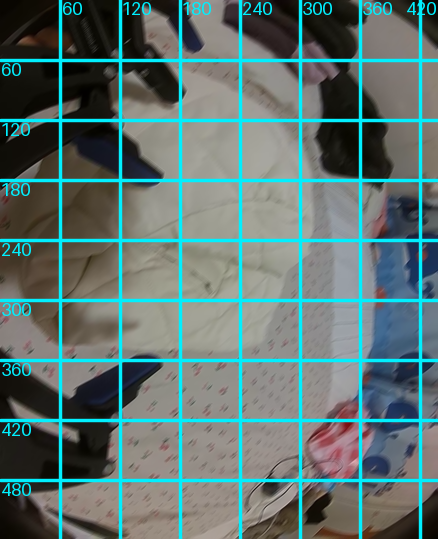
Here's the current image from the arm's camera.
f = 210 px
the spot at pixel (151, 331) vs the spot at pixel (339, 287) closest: spot at pixel (151, 331)
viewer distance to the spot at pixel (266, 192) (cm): 18.9
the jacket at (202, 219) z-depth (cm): 16.1
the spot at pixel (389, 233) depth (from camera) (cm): 76.8
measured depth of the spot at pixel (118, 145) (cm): 6.7
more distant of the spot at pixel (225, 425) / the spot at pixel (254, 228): spot at pixel (225, 425)
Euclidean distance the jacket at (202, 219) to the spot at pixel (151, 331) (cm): 10.6
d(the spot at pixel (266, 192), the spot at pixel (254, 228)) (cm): 4.0
